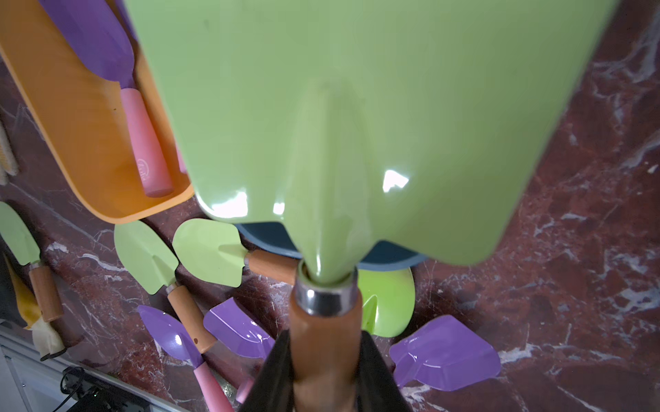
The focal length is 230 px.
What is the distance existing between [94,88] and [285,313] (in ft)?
1.003

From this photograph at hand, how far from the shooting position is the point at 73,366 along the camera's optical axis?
17.60 inches

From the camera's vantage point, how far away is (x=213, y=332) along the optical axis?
0.278m

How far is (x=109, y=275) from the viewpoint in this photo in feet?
1.130

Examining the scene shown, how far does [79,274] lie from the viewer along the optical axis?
1.193 feet

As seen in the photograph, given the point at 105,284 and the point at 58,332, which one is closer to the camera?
the point at 105,284

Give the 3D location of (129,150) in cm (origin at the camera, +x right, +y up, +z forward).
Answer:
(-21.6, 5.9, 25.9)

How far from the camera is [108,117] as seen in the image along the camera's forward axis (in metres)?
0.251

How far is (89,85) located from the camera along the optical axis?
241 millimetres

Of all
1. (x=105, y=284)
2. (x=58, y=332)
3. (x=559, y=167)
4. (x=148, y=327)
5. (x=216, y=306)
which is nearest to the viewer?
(x=559, y=167)

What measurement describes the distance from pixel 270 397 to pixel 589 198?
242 millimetres

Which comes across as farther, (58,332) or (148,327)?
(58,332)

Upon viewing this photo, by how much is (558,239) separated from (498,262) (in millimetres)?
43

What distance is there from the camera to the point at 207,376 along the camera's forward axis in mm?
322

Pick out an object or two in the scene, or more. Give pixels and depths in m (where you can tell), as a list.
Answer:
- green shovel (356, 124)
- teal tub (264, 239): 0.178 m

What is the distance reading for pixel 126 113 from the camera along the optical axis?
9.09 inches

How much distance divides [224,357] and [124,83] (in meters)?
0.329

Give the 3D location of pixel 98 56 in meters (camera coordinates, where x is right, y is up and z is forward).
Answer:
(-0.222, 0.140, 0.229)
